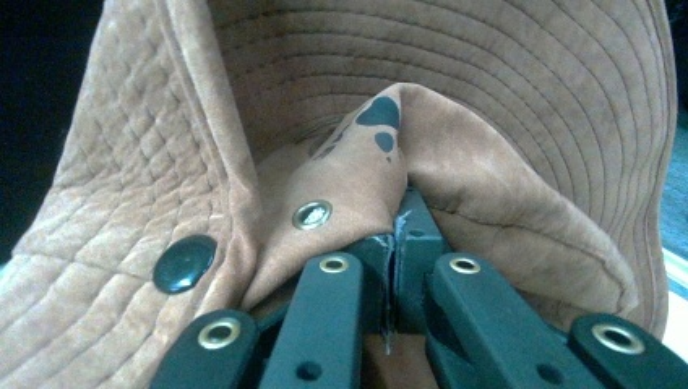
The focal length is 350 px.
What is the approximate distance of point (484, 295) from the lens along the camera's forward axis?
0.210 feet

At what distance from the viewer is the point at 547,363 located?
49 millimetres

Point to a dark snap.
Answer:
(185, 263)

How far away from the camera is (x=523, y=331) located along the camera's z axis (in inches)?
2.16

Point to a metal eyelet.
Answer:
[312,214]

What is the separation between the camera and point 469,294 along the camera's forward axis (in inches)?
2.54
